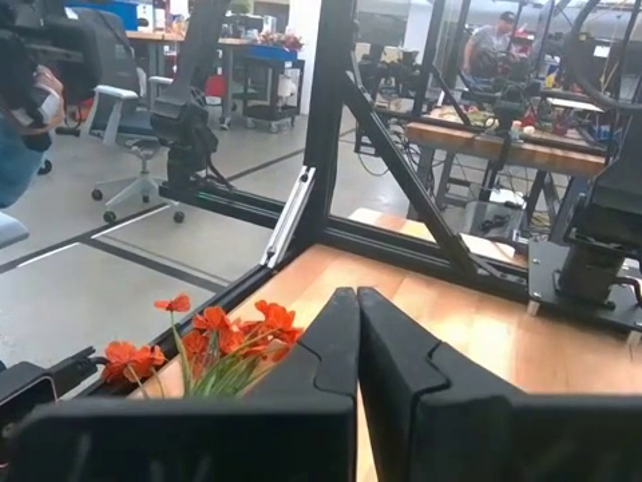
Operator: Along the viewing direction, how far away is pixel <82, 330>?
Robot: 1559 millimeters.
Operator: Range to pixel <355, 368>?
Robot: 67 millimeters.
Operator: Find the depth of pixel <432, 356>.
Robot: 70 millimeters.
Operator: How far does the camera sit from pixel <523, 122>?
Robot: 1876 millimeters.
